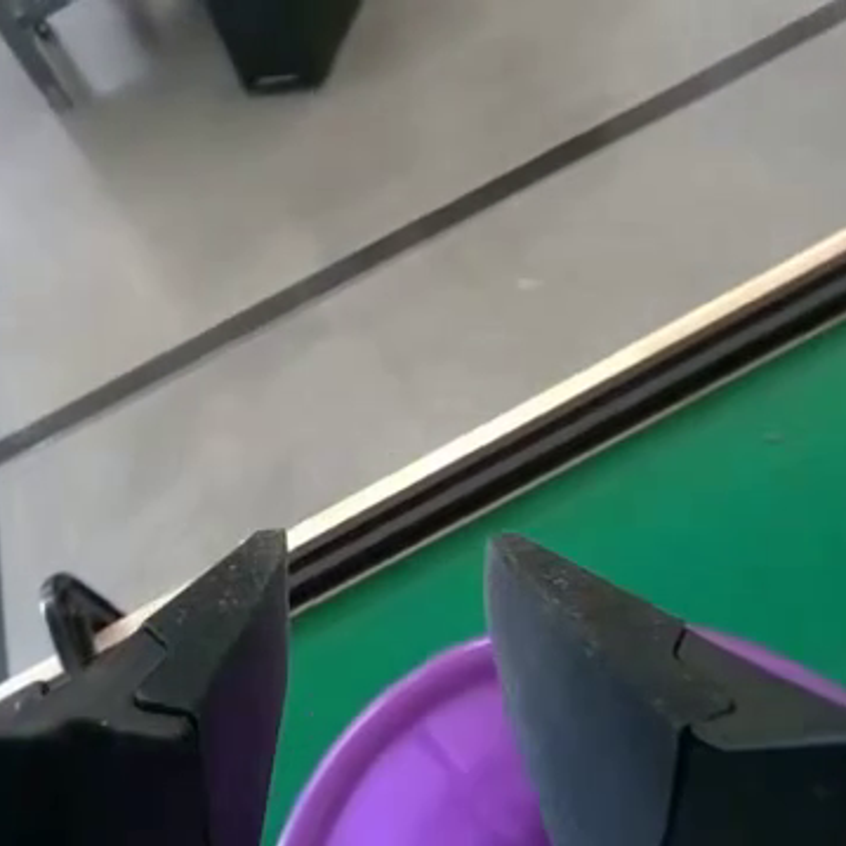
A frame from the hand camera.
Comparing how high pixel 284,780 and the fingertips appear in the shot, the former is lower.
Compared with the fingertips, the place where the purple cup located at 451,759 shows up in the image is lower.
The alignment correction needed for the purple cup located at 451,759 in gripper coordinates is 2.8 centimeters right and 11.3 centimeters down.
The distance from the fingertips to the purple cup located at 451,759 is 14.3 centimeters.
